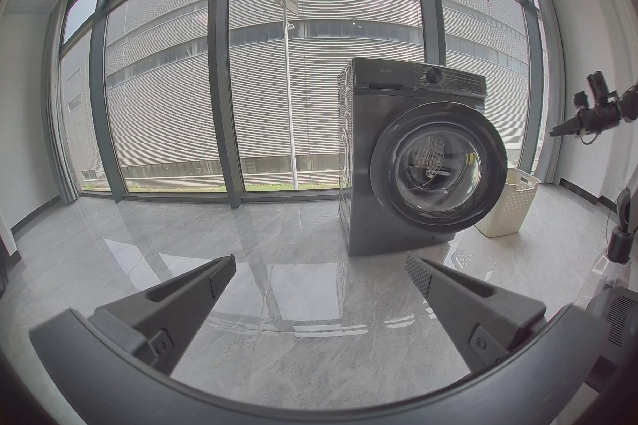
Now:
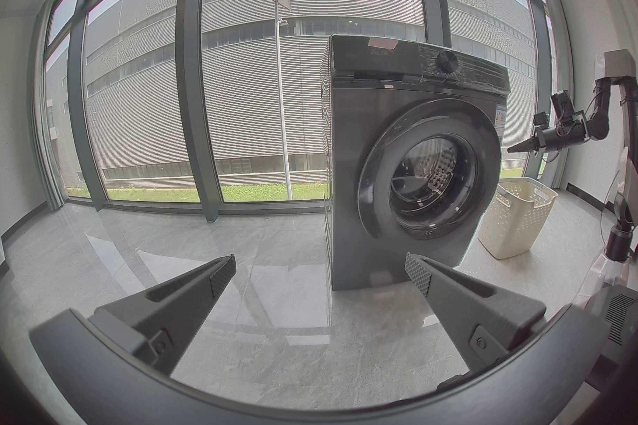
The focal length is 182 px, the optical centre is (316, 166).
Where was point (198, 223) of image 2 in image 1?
[222, 210]
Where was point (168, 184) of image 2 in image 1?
[192, 176]
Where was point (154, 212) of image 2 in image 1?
[177, 201]
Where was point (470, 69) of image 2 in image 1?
[452, 79]
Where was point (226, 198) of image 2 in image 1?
[247, 188]
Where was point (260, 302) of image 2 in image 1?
[288, 268]
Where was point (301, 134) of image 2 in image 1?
[317, 131]
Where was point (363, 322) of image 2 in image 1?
[375, 280]
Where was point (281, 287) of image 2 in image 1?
[304, 256]
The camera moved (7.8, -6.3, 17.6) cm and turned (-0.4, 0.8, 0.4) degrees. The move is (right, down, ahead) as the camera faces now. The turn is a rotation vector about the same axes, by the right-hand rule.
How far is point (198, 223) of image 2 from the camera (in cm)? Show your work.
Same point in image 1: (222, 210)
Lens distortion: too large to triangulate
Estimated depth ≈ 106.5 cm
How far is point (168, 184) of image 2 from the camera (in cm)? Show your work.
Same point in image 1: (192, 176)
Lens distortion: too large to triangulate
Estimated depth ≈ 117.4 cm
